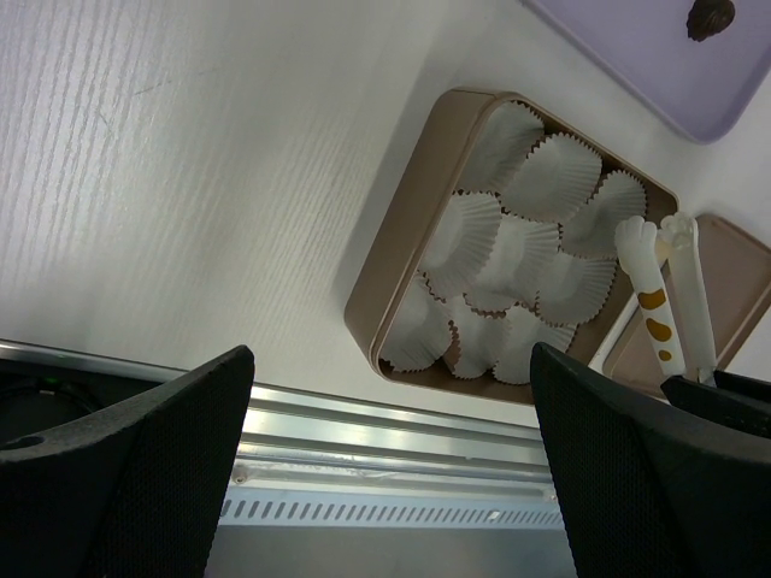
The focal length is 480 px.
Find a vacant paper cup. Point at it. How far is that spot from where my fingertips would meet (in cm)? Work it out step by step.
Where the fingertips would meet: pixel (386, 350), depth ≈ 14.9 cm
Vacant paper cup: pixel (459, 249), depth ≈ 33.1 cm
Ahead = object depth - fingertip depth = 33.1 - 14.9 = 18.2 cm
Right of the fingertips ≈ 4.9 cm
Down from the fingertips ≈ -4.7 cm
Total distance = sqrt(ahead^2 + right^2 + down^2) = sqrt(18.2^2 + 4.9^2 + (-4.7)^2) = 19.4 cm
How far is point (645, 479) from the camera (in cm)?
7.9
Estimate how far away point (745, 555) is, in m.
0.060
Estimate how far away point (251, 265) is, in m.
0.294
